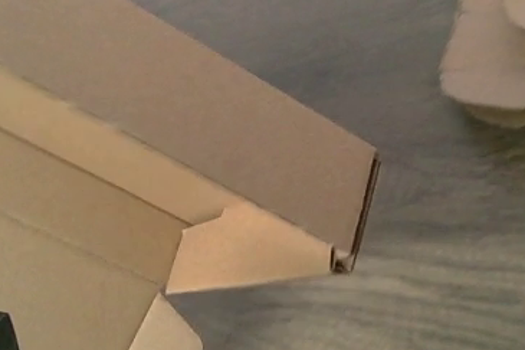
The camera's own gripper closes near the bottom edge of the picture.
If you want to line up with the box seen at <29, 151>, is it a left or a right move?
Should be left.
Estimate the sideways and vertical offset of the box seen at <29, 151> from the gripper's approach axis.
Move the gripper 9.2 centimeters to the left and 2.1 centimeters down.
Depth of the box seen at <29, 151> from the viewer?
Looks like 21.1 centimeters.
